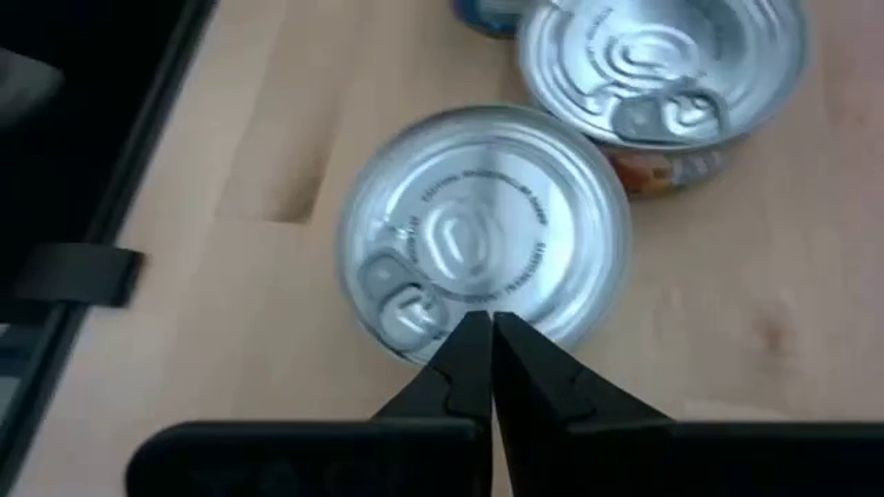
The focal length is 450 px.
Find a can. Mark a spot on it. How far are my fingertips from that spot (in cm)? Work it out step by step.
Where the fingertips would meet: pixel (487, 326), depth ≈ 10.9 cm
Can: pixel (484, 228), depth ≈ 12.9 cm
Forward = object depth − fingertip depth = 12.9 − 10.9 = 2.0 cm
Right of the fingertips ≈ 0.1 cm
Down from the fingertips ≈ -2.5 cm
Total distance = √(forward² + right² + down²) = √(2.0² + 0.1² + (-2.5)²) = 3.2 cm
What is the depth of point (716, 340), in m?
0.139
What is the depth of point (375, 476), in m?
0.036
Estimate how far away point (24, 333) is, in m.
0.190
